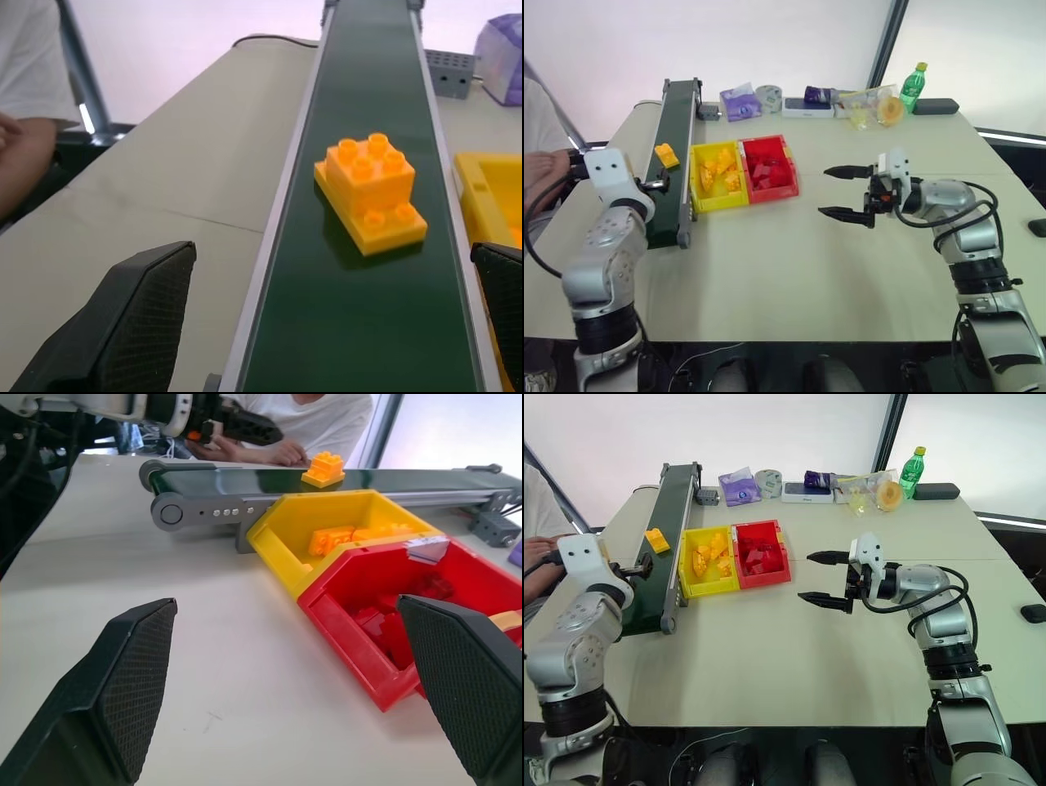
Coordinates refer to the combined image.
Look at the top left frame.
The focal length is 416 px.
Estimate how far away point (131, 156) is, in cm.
38.0
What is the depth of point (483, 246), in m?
0.101
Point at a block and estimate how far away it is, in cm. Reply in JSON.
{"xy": [370, 188], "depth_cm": 17.9}
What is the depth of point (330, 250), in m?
0.183
